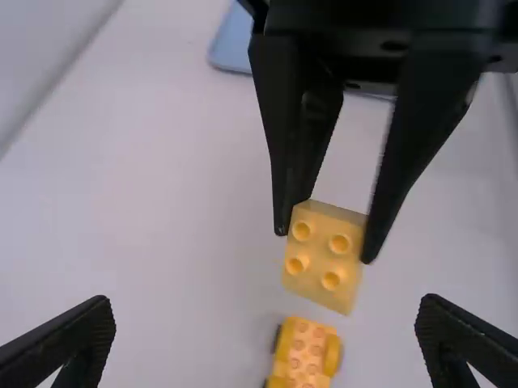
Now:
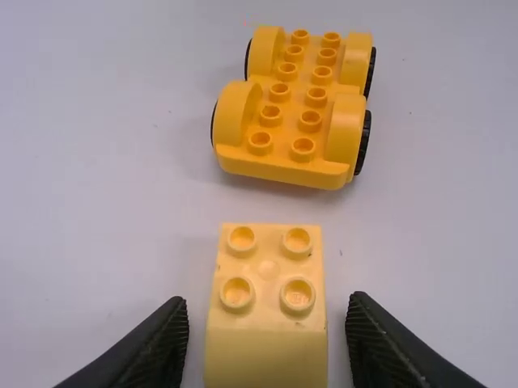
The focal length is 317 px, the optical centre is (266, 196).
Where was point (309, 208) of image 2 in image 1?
out of view
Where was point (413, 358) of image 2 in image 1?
on the gripper
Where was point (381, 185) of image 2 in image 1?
out of view
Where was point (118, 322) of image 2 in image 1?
out of view
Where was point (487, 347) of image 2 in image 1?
out of view
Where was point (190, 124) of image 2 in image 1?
[236, 373]
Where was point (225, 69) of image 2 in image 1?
[253, 320]
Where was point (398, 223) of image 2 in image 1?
out of view
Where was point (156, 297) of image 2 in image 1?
out of view
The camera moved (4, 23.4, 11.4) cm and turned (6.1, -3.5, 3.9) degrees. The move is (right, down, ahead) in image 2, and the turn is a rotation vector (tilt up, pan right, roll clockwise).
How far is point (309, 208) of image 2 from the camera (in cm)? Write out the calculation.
Same point in image 1: out of view, so can't triangulate
Depth by eye ≈ 12.9 cm
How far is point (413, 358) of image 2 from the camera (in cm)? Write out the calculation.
Same point in image 1: it moves with the camera, so can't triangulate
Depth by eye ≈ 5.8 cm
